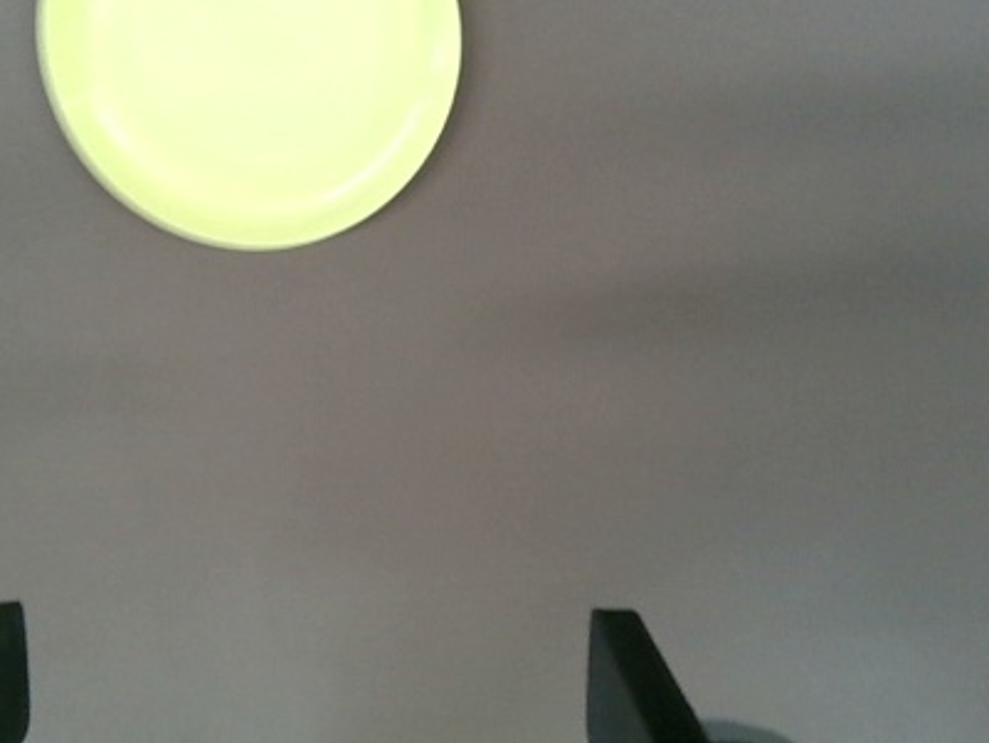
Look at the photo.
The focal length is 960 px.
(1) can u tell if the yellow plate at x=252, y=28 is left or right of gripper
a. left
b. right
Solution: a
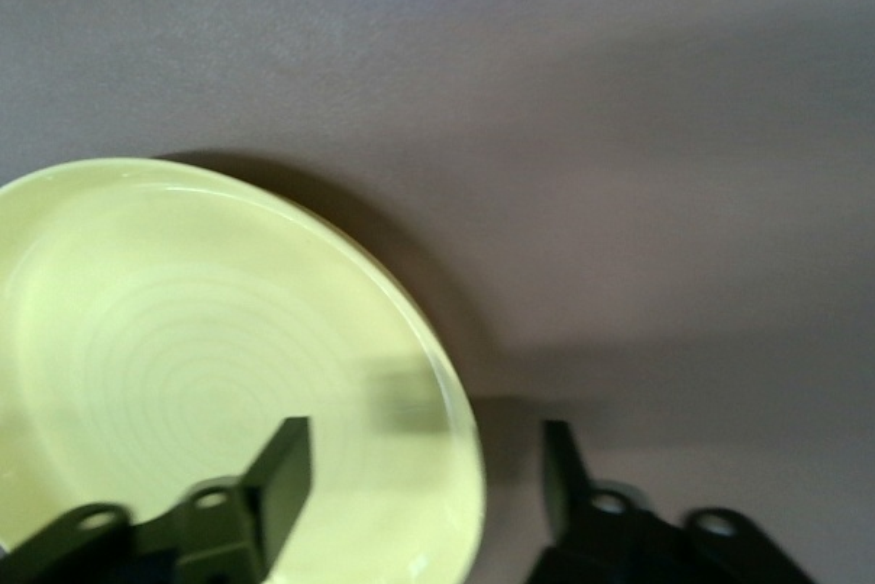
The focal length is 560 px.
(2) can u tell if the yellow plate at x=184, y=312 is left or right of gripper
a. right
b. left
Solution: b
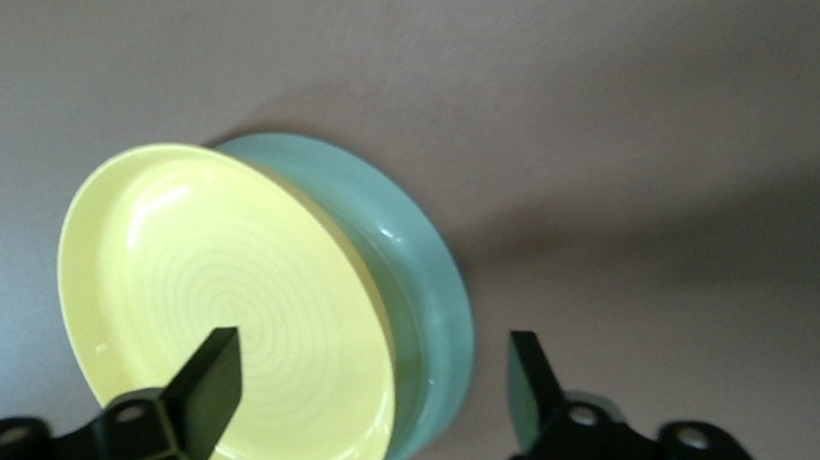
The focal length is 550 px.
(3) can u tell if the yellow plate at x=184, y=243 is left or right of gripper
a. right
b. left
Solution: b
